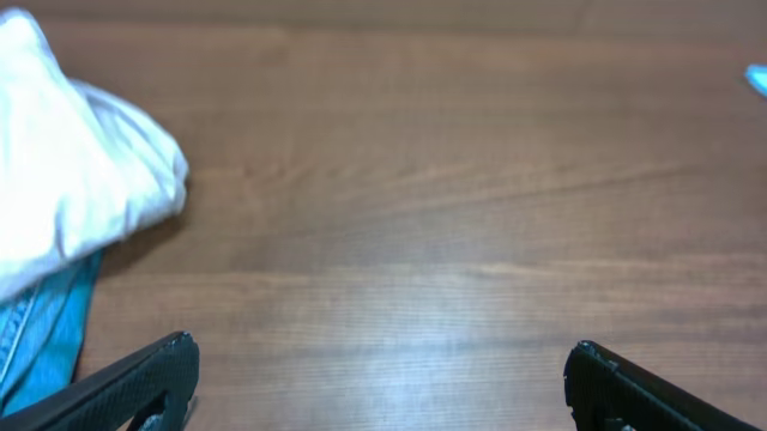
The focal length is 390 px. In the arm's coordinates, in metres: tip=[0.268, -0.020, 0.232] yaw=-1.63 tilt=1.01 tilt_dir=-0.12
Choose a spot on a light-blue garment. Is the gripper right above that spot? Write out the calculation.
Light-blue garment: at (43, 316)
Spot straight below the gripper: (353, 422)
Offset right in the image ≈ -0.242 m
Offset up in the image ≈ 0.068 m
Image right, in the arm's axes = (cos(yaw), sin(yaw)) = (cos(-1.63), sin(-1.63)) = (-0.059, -0.998)
Image up, in the arm's axes = (-sin(yaw), cos(yaw)) = (0.998, -0.059)
Move = offset right × image right + offset up × image up = -0.242 × (-0.059, -0.998) + 0.068 × (0.998, -0.059) = (0.082, 0.238) m
Target = tip + move = (0.268, -0.020) + (0.082, 0.238) = (0.350, 0.218) m
Length of the move = √(0.082² + 0.238²) = 0.252 m
Lined up (within 0.02 m)? 0.252 ≥ 0.02, so no
